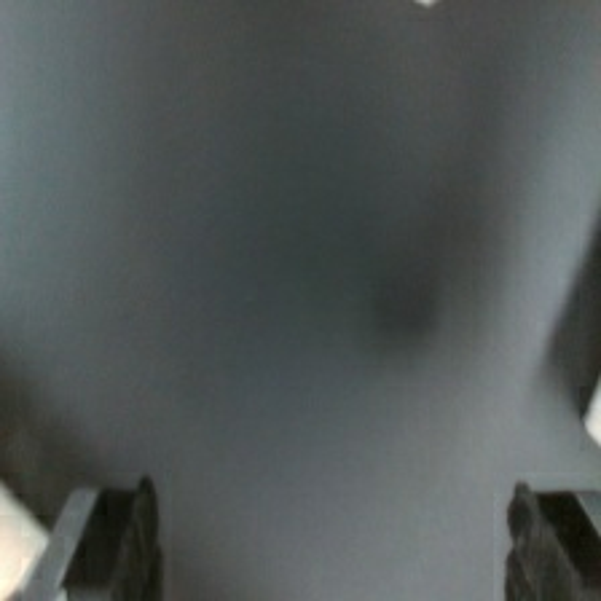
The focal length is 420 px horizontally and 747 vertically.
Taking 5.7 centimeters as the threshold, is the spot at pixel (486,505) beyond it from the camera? Yes.
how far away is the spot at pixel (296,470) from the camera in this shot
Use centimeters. The distance from the camera to the spot at pixel (296,470) comes out to 12.2 centimeters.
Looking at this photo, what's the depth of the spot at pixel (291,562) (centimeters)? In camera coordinates, the spot at pixel (291,562) has a depth of 12.5 centimeters.
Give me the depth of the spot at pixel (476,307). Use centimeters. From where the picture was taken, the spot at pixel (476,307) is about 11.6 centimeters away.
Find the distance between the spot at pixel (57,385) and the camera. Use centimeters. The spot at pixel (57,385) is at a depth of 11.8 centimeters.
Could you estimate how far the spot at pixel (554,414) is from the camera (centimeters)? From the look of it, the spot at pixel (554,414) is 12.0 centimeters from the camera.
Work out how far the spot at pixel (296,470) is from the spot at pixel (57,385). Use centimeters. The straight-line distance between the spot at pixel (296,470) and the spot at pixel (57,385) is 6.8 centimeters.
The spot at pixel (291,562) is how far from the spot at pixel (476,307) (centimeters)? Between the spot at pixel (476,307) and the spot at pixel (291,562), the distance is 6.7 centimeters.
